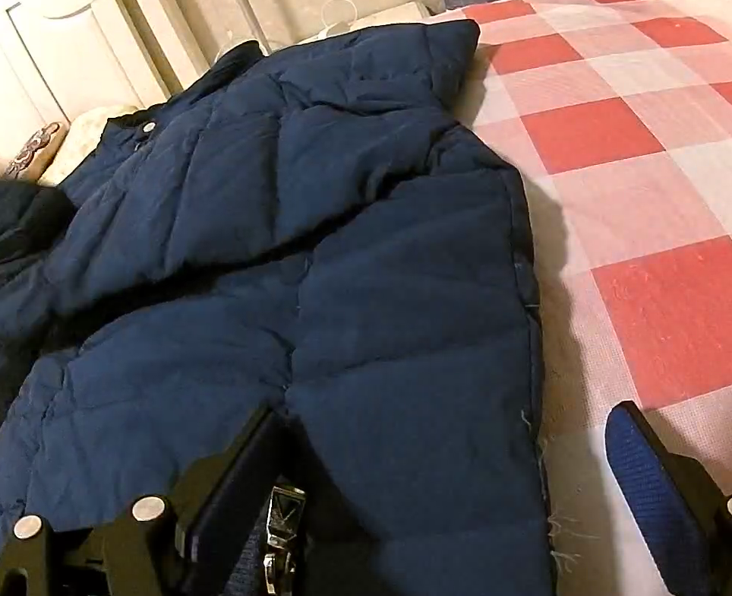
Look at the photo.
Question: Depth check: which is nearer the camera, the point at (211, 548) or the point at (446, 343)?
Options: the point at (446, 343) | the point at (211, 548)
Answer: the point at (211, 548)

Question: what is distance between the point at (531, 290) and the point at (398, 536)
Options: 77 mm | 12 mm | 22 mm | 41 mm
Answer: 77 mm

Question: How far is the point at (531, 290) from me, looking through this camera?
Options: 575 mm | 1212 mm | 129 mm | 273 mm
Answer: 129 mm

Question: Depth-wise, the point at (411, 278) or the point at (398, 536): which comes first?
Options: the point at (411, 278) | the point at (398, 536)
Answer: the point at (398, 536)

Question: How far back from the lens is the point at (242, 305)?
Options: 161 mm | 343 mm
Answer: 161 mm

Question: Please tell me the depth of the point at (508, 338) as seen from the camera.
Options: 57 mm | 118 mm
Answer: 118 mm

